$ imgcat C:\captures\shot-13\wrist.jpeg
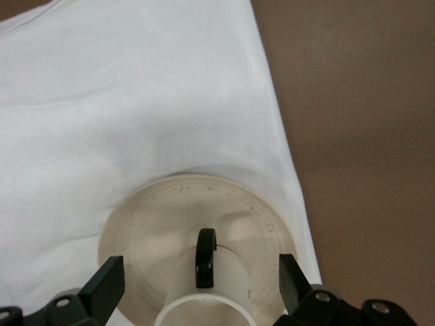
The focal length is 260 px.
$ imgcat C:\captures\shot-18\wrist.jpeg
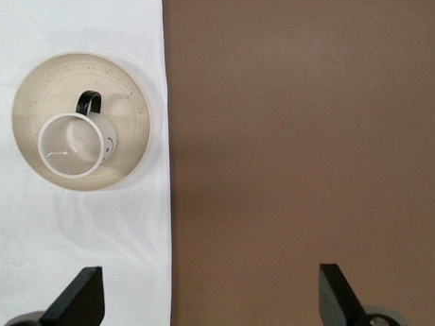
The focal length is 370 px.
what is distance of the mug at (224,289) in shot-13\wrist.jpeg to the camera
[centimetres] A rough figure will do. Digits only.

24

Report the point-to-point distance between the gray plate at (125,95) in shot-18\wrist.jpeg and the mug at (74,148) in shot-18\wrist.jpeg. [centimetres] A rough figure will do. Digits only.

13

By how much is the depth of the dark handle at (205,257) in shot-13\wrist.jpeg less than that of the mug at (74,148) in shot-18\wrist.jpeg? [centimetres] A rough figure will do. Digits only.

38

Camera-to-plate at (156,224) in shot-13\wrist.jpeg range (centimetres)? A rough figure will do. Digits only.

30

